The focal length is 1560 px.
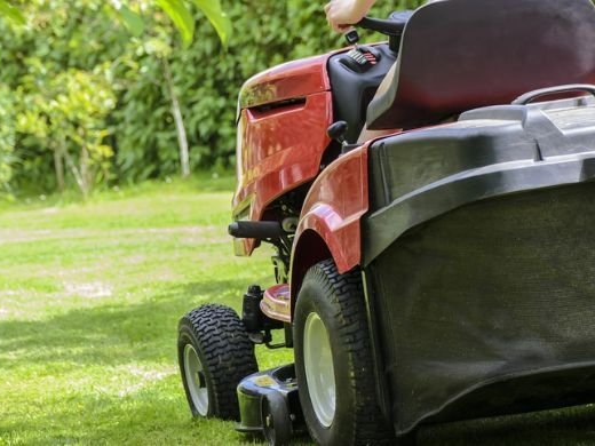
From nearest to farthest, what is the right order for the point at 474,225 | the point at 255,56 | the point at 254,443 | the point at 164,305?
the point at 474,225
the point at 254,443
the point at 164,305
the point at 255,56

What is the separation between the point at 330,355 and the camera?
13.4 feet

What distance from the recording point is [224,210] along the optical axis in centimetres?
1492

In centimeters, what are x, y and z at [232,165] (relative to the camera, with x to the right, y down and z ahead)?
(-79, -70, 1902)

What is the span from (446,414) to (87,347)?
4606 millimetres

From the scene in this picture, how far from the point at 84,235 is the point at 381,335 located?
11.0m

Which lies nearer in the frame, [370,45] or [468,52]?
[468,52]

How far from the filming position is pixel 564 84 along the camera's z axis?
12.9 feet

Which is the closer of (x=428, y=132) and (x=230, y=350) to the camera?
(x=428, y=132)

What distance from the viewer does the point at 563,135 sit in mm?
3360

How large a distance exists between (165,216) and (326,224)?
11367 mm

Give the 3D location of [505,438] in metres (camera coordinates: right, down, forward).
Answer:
(0.57, 0.59, 4.27)

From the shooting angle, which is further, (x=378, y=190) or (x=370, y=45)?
(x=370, y=45)

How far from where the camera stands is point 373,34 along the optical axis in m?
11.6

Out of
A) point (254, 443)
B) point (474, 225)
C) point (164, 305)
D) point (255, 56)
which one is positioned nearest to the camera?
point (474, 225)

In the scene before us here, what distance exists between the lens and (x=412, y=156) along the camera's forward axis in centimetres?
349

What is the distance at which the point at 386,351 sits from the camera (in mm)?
3717

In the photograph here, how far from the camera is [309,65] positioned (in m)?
4.80

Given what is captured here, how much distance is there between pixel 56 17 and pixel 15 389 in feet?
44.6

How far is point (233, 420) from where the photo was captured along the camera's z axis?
5.06 metres

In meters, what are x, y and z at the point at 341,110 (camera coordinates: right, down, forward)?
(0.13, -0.34, 4.72)

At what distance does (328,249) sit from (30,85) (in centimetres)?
1608

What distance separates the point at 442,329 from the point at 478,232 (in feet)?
0.87
